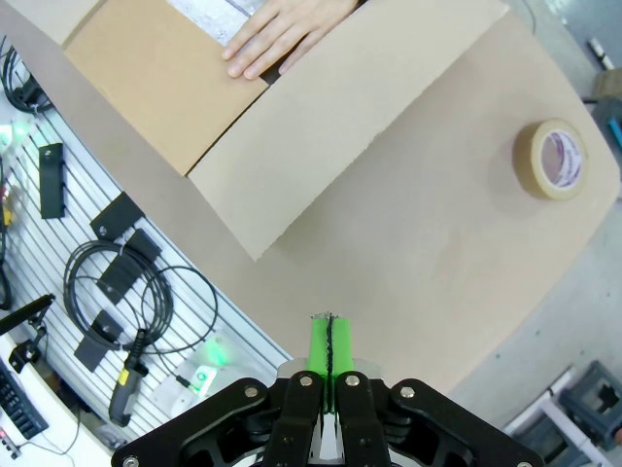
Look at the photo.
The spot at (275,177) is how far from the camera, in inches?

roughly 11.4 in

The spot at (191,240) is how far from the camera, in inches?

roughly 17.4 in

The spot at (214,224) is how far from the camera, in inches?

roughly 17.3 in

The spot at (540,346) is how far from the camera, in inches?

roughly 55.6 in

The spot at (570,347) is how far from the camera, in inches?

roughly 55.9 in

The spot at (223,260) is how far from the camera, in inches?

roughly 17.6 in

